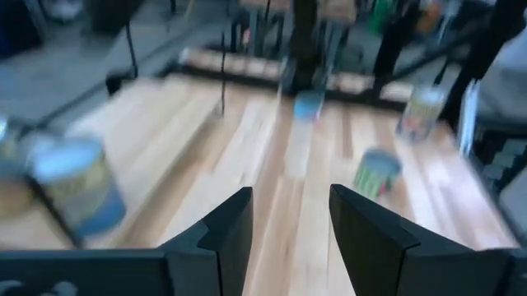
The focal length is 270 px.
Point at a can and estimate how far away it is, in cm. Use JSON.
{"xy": [70, 171], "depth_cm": 23.9}
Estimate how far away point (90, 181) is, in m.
0.254
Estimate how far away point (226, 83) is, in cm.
72.1
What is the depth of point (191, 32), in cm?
369.2
